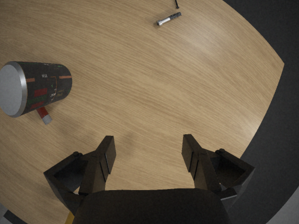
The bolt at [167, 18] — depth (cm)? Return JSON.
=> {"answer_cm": 19.4}
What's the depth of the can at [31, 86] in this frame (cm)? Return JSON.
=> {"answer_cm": 11.4}
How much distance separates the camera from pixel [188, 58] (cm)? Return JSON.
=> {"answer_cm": 22.3}
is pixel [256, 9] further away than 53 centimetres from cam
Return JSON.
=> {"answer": true}
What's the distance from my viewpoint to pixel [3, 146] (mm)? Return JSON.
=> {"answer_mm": 244}
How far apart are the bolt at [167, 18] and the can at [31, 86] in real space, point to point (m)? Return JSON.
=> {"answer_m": 0.216}
